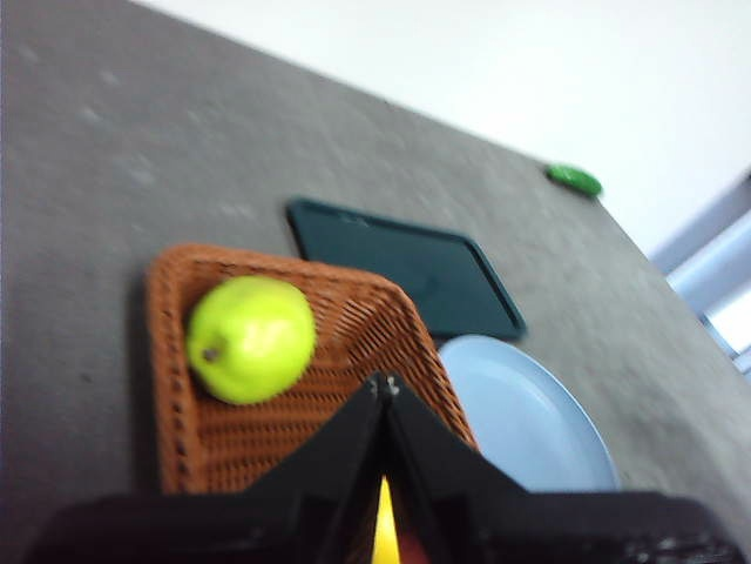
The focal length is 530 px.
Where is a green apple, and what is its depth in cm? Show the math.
Position in the image: (251, 328)
Edges: (187, 340), (315, 340)
Apparent span = 315 - 187 = 128 px
Real span ≈ 7.2 cm
Depth = focal length × real span / apparent span = 530 × 7.2 / 128 = 29.8 cm
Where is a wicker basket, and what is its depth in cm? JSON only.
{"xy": [217, 445], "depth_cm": 30.3}
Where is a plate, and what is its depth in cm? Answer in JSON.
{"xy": [530, 425], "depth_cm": 49.7}
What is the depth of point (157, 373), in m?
0.262
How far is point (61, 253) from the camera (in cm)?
35.0
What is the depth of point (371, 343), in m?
0.410
